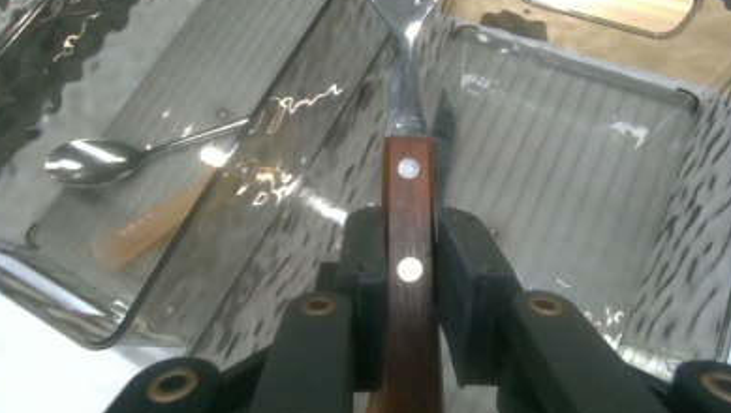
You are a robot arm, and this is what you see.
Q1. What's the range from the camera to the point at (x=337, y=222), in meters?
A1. Its depth is about 0.218 m.

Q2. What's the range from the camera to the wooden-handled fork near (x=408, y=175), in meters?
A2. I'd say 0.090 m.

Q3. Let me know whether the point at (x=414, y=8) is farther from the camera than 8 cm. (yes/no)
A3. Yes.

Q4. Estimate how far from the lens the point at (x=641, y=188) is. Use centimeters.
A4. Close to 21.5 cm.

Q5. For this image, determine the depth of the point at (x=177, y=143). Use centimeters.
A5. It's about 26.8 cm away.

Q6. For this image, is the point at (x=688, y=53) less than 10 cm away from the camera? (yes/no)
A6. No.

